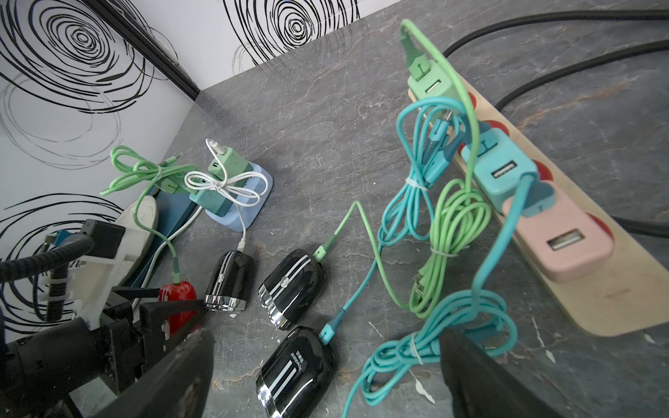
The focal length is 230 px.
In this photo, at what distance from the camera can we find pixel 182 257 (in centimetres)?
39.8

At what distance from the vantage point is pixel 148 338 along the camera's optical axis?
0.227 metres

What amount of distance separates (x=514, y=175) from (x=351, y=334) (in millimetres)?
172

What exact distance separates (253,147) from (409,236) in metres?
0.331

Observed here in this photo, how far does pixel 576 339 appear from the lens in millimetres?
148

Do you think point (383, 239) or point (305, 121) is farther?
point (305, 121)

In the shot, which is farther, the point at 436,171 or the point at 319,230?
the point at 319,230

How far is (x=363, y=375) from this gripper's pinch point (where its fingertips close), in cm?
11.6

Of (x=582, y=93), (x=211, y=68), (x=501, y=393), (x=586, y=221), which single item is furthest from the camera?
(x=211, y=68)

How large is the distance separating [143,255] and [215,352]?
26.2 cm

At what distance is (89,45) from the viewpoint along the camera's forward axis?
572mm

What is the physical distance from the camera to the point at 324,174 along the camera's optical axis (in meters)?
0.319

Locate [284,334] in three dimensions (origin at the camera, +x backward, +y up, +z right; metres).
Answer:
(-0.248, -0.125, -0.046)

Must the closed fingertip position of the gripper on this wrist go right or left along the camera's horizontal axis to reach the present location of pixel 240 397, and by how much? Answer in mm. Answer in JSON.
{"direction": "left", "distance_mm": 90}

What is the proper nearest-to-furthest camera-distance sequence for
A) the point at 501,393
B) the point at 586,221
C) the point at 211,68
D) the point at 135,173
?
the point at 501,393
the point at 586,221
the point at 135,173
the point at 211,68

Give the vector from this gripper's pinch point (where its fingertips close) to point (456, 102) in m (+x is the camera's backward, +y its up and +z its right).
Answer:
(-0.026, 0.102, 0.067)

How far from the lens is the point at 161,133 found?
2.298 ft

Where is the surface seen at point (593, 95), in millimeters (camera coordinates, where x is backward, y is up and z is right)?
(-201, 90, 230)

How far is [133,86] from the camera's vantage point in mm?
646

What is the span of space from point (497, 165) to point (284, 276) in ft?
0.644

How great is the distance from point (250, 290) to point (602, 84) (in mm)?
398

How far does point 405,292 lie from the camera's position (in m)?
0.208

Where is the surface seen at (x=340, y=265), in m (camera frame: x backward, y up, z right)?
(-0.250, -0.057, 0.014)

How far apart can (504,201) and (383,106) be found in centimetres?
22.8

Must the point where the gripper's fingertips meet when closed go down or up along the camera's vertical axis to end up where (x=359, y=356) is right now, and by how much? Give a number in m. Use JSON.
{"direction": "down", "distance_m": 0.070}

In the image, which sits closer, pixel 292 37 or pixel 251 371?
pixel 251 371

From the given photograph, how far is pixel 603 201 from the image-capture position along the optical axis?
0.556 feet
